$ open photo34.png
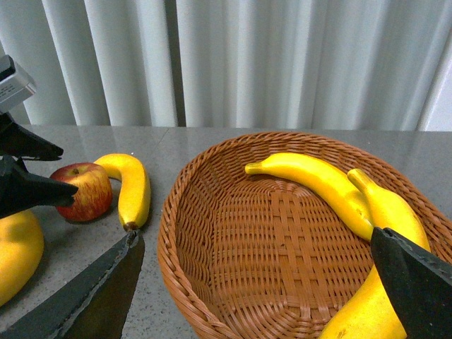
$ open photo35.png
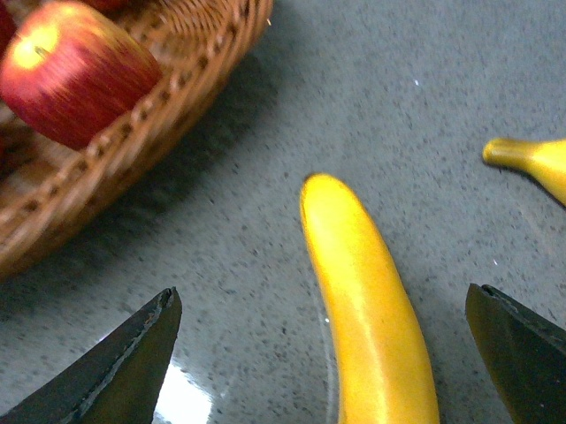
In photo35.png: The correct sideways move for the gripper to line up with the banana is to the right.
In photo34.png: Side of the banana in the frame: left.
